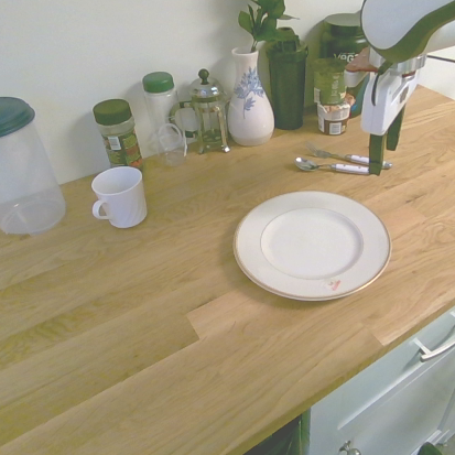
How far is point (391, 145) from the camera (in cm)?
79.1
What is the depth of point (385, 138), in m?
0.688
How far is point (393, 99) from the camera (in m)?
0.642
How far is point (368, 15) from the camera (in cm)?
49.8
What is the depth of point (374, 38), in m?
0.503
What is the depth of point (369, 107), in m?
0.617
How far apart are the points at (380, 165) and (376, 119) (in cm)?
11.8
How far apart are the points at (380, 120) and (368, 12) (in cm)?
16.5
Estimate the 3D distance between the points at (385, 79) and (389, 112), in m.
0.051
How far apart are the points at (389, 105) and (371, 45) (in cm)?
13.1
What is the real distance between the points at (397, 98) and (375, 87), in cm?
8.2
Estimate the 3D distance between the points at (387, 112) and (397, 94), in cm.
5.0
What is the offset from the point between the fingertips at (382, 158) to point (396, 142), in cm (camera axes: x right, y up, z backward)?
2.8, 2.9, -1.7
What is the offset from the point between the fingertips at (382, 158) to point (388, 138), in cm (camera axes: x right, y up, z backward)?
1.4, 3.7, -1.9
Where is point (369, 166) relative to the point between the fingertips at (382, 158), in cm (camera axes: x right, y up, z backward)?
-3.0, -1.8, 3.5
